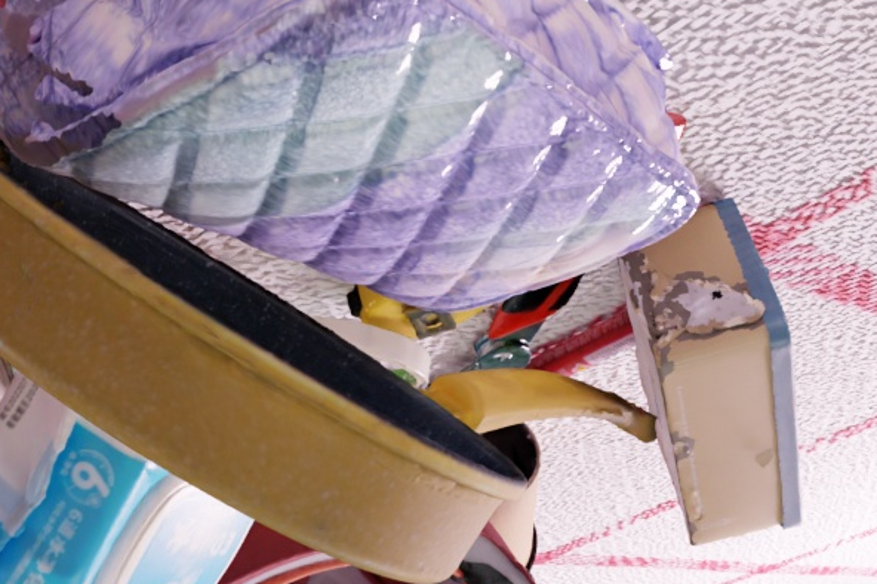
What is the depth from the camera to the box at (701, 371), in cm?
63.3
